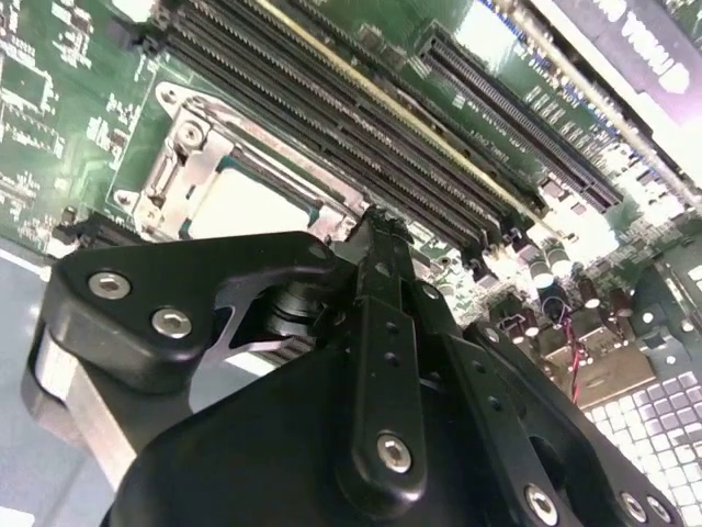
**How far off is the surface at column 426, row 467 from whoever took this picture?
a) 12.0 cm b) 6.3 cm**
b

**Order the surface at column 305, row 389 and the surface at column 347, row 148 by distance to the camera: which is closest?
a) the surface at column 347, row 148 b) the surface at column 305, row 389**
b

**Next, the distance between the surface at column 347, row 148 and the surface at column 305, row 389.
a) 5.0 cm b) 10.5 cm c) 1.1 cm d) 2.4 cm**
b

